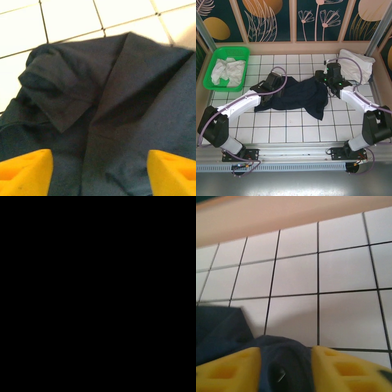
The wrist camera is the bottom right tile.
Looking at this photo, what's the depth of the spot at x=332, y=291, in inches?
approximately 11.9 inches

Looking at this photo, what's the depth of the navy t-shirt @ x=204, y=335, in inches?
approximately 12.8 inches

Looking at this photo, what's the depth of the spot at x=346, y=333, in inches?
approximately 10.3 inches

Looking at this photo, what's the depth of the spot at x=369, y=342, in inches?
approximately 9.7 inches

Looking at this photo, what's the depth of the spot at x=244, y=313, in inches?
approximately 13.1 inches

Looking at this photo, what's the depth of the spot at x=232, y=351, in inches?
approximately 11.1 inches

